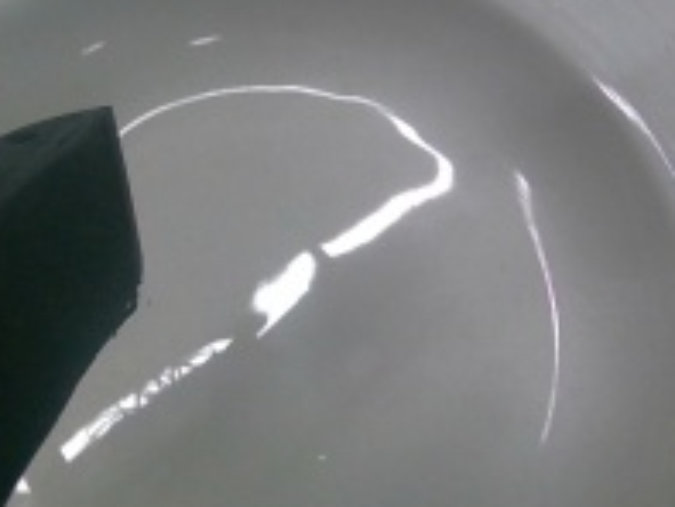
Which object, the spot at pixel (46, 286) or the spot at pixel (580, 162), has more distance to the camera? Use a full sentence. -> Between the spot at pixel (580, 162) and the spot at pixel (46, 286), the one that lies farther from the camera is the spot at pixel (580, 162).
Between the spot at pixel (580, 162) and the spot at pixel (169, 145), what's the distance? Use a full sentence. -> A string stretched from the spot at pixel (580, 162) to the spot at pixel (169, 145) would measure 8.3 cm.
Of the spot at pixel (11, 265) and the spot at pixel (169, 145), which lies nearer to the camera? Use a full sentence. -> The nearer to the camera, of the spot at pixel (11, 265) and the spot at pixel (169, 145), is the spot at pixel (11, 265).
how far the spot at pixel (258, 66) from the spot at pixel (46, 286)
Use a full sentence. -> distance from the spot at pixel (258, 66) to the spot at pixel (46, 286) is roughly 9.0 cm
